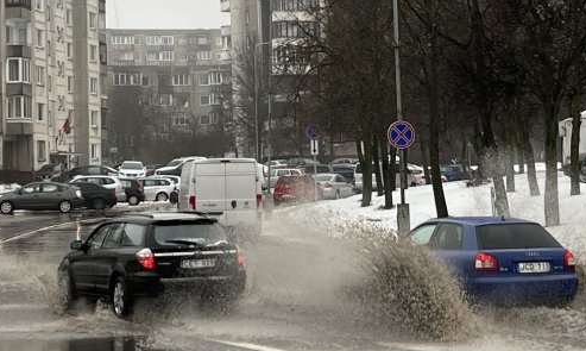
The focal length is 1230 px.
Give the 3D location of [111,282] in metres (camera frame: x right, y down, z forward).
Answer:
(-2.46, 1.45, 16.82)

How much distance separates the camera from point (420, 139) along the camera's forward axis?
161ft

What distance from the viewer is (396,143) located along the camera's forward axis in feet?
97.0

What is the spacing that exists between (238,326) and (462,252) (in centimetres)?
297

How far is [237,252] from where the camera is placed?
16.9 metres

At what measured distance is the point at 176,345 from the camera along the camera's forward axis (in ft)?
44.8

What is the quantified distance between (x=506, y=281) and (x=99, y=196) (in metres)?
44.6

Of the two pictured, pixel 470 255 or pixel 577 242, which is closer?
pixel 470 255

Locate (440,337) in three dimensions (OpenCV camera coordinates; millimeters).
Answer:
(1664, 1823, 13867)

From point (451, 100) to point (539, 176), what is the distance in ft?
63.0

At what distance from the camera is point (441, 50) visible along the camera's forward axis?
30341 millimetres

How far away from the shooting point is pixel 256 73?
70.9 meters

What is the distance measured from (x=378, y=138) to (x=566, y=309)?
28.1 m

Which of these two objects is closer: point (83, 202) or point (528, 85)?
point (528, 85)

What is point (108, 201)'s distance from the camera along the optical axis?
58.5 m

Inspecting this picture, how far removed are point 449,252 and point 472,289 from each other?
26.3 inches

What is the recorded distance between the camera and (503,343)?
1340cm

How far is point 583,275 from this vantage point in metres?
18.0

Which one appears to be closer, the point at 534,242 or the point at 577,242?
the point at 534,242

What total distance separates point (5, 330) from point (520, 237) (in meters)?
6.60

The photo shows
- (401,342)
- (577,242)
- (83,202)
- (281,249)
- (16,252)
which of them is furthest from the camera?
(83,202)

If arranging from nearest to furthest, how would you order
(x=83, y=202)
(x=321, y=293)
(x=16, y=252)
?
(x=321, y=293)
(x=16, y=252)
(x=83, y=202)

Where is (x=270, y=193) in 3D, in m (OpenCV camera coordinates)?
(-0.91, 0.72, 49.65)
